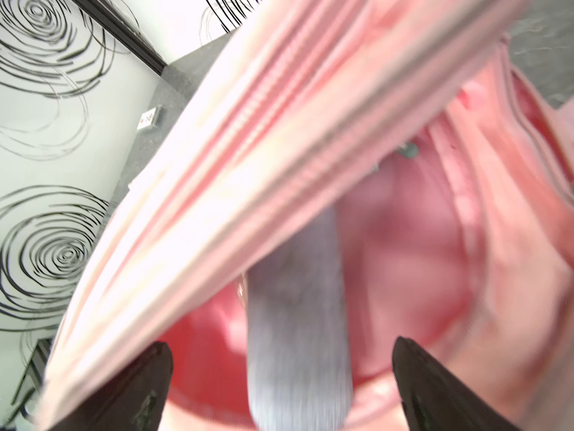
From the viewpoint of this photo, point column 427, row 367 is 7.5 cm away.
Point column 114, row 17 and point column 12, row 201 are 48.5 cm apart.
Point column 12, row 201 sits 49.6 cm from the camera.
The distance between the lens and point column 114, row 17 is 60.3 cm.
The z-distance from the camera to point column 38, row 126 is 52.1 cm.
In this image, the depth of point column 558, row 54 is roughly 19.5 cm.
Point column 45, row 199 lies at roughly 53.7 cm from the camera.
